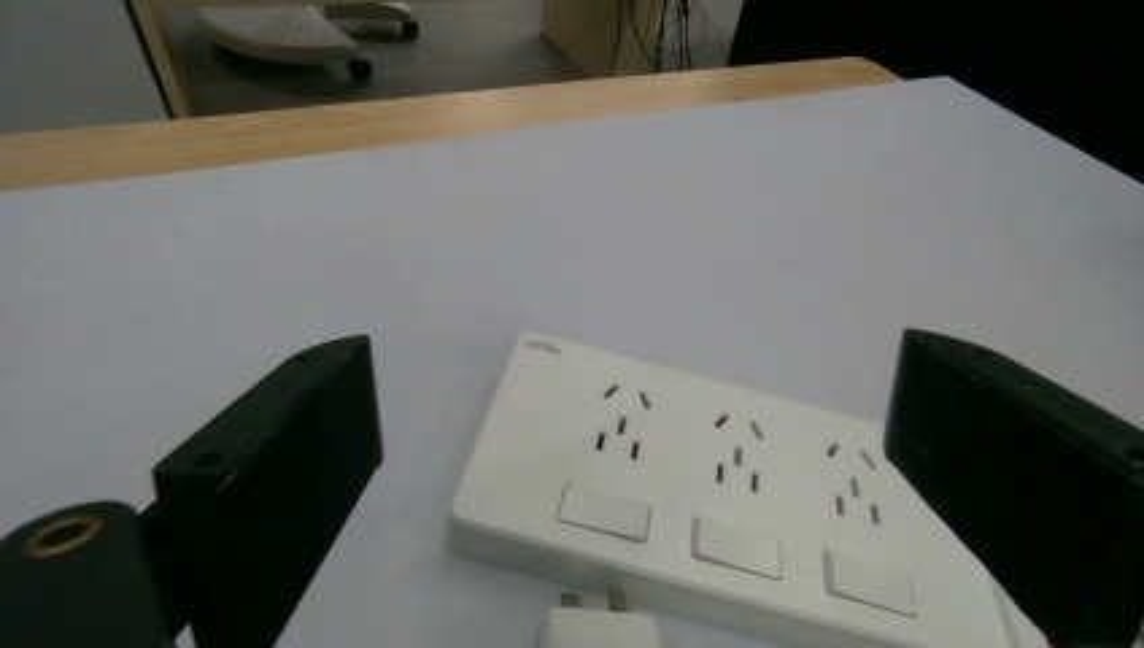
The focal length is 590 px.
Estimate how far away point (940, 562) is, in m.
0.197
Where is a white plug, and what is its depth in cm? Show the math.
Position in the image: (586, 622)
Endpoints: (543, 618), (651, 618)
Size in pixels = 651 − 543 = 108 px
True size ≈ 3.0 cm
Distance = focal length × true size / size in pixels = 590 × 3.0 / 108 = 16.4 cm
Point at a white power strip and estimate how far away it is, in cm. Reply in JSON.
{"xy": [665, 484], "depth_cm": 20.2}
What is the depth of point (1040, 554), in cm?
7.1
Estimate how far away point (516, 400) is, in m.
0.216
